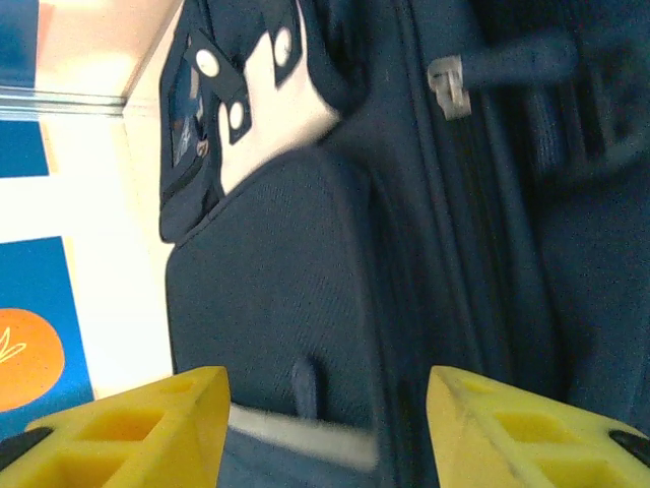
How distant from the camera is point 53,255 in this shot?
692 mm

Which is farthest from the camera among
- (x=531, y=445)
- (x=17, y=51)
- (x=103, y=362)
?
(x=103, y=362)

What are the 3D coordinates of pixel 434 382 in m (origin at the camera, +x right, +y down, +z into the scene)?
(0.025, 0.031, 0.088)

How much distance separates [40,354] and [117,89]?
477mm

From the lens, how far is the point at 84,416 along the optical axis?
0.222ft

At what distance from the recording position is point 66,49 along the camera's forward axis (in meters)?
0.57

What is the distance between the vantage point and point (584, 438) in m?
0.06

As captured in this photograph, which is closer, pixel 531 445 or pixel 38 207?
pixel 531 445

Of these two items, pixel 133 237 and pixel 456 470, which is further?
pixel 133 237

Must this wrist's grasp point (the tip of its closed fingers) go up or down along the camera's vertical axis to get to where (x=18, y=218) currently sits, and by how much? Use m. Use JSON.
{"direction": "up", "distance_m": 0.078}

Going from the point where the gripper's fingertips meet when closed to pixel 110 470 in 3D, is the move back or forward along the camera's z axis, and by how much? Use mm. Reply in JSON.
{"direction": "back", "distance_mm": 35}

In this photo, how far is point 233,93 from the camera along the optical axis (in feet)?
0.75

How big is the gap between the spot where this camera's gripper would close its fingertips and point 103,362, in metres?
0.76

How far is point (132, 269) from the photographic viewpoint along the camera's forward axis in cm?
76.5

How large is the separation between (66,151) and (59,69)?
155 millimetres

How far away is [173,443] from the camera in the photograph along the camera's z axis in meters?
0.06

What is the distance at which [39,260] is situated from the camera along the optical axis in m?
0.68

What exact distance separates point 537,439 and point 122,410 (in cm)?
7.5

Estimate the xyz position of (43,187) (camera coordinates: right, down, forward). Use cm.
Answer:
(-49.1, -9.9, 69.4)

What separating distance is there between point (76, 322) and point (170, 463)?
0.77 m

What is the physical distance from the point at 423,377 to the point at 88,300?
0.74m

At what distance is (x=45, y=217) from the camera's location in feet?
2.27

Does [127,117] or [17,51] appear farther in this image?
[127,117]

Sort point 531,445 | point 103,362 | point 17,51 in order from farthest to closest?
point 103,362, point 17,51, point 531,445

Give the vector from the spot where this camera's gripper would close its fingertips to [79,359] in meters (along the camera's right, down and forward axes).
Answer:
(-0.430, 0.169, 0.602)

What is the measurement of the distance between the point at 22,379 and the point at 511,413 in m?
0.80

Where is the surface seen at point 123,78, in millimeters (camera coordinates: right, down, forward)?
(-342, -283, 677)
